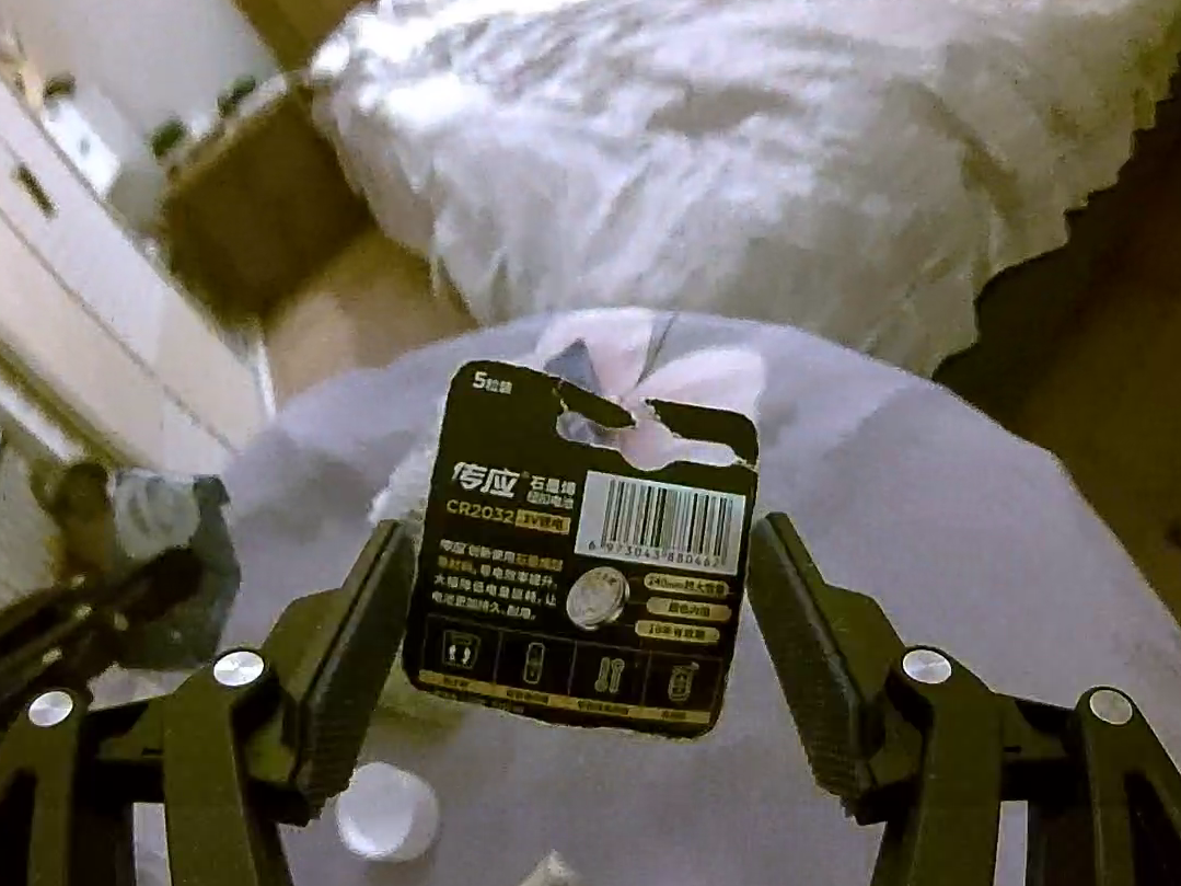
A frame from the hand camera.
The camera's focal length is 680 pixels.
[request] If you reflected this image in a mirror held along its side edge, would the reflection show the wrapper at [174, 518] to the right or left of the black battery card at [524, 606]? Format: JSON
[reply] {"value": "right"}
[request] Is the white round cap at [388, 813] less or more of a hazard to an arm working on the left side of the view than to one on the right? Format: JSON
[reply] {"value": "more"}
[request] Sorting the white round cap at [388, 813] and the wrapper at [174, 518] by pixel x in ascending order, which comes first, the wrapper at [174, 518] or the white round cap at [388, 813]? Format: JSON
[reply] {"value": "the wrapper"}
